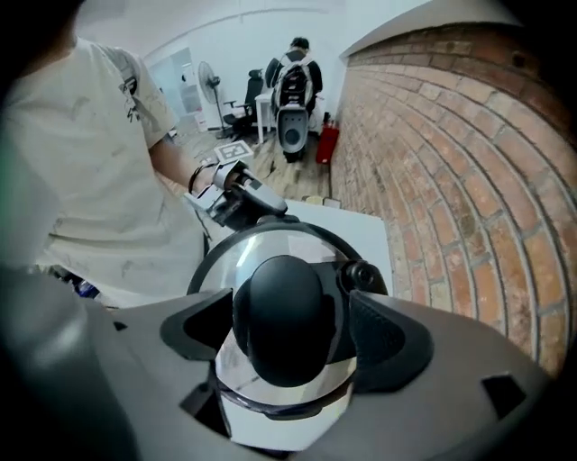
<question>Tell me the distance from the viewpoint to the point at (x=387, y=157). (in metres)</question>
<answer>Roughly 0.478 metres</answer>
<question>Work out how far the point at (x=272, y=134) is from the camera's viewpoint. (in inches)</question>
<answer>Roughly 89.7 inches</answer>
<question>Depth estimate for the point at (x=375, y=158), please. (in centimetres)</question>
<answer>Roughly 58.0 centimetres</answer>
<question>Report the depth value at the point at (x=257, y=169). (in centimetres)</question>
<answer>Roughly 171.3 centimetres</answer>
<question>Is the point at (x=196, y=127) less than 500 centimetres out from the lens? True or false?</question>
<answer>True</answer>
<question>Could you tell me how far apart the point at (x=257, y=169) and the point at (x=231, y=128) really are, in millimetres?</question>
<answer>Roughly 1510 millimetres</answer>
